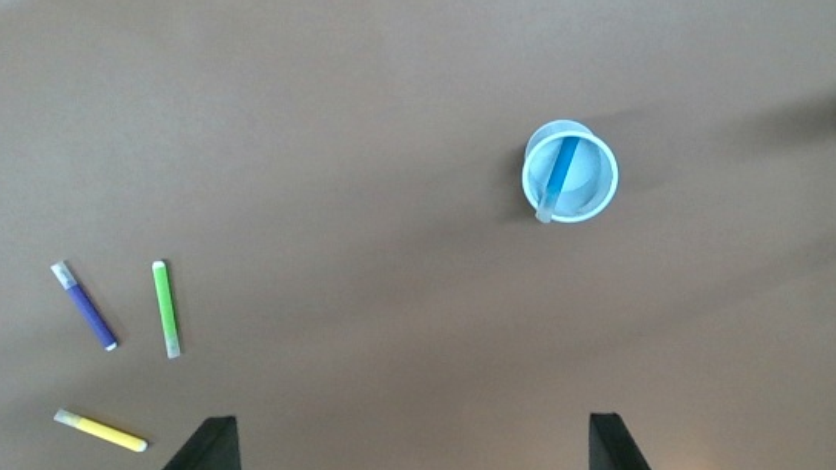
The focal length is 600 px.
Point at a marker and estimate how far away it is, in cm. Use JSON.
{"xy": [62, 274], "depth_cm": 76.7}
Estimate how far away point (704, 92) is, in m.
0.62
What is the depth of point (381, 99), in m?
0.67
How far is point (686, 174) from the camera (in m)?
0.65
